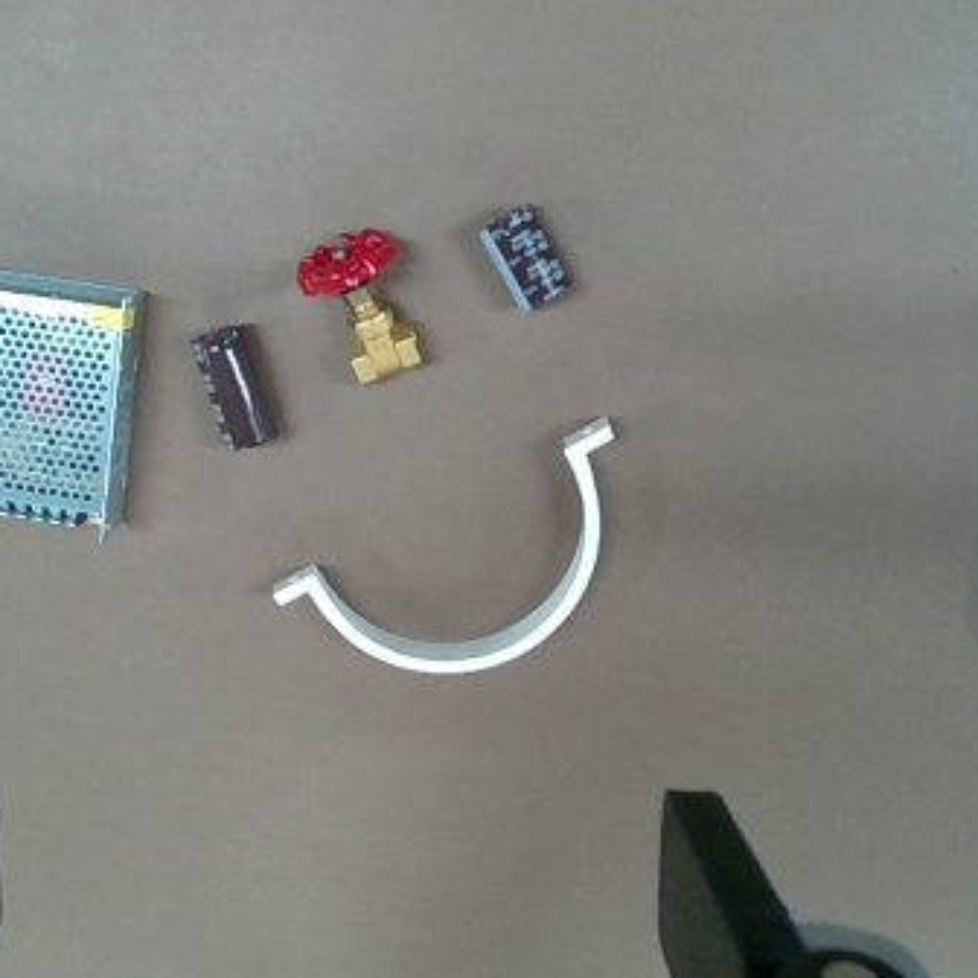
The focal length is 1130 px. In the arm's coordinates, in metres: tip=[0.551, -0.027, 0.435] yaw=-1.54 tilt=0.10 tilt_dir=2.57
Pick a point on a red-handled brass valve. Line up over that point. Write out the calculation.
Red-handled brass valve: pixel (365, 298)
Going straight down, the gripper lands at: (425, 404)
Offset right in the image ≈ -0.028 m
Offset up in the image ≈ 0.057 m
Image right, in the arm's axes = (cos(yaw), sin(yaw)) = (cos(-1.54), sin(-1.54)) = (0.031, -1.000)
Image up, in the arm's axes = (-sin(yaw), cos(yaw)) = (1.000, 0.031)
Move = offset right × image right + offset up × image up = -0.028 × (0.031, -1.000) + 0.057 × (1.000, 0.031) = (0.056, 0.030) m
Goal = tip + move = (0.551, -0.027) + (0.056, 0.030) = (0.607, 0.003) m
Length of the move = √(0.056² + 0.030²) = 0.064 m
Lined up before the move (within 0.02 m)? 0.064 ≥ 0.02, so no
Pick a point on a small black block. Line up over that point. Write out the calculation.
Small black block: pixel (522, 257)
Going straight down, the gripper lands at: (425, 404)
Offset right in the image ≈ 0.049 m
Offset up in the image ≈ 0.077 m
Image right, in the arm's axes = (cos(yaw), sin(yaw)) = (cos(-1.54), sin(-1.54)) = (0.031, -1.000)
Image up, in the arm's axes = (-sin(yaw), cos(yaw)) = (1.000, 0.031)
Move = offset right × image right + offset up × image up = 0.049 × (0.031, -1.000) + 0.077 × (1.000, 0.031) = (0.079, -0.047) m
Goal = tip + move = (0.551, -0.027) + (0.079, -0.047) = (0.630, -0.074) m
Length of the move = √(0.079² + (-0.047)²) = 0.092 m
Lined up before the move (within 0.02 m)? 0.092 ≥ 0.02, so no
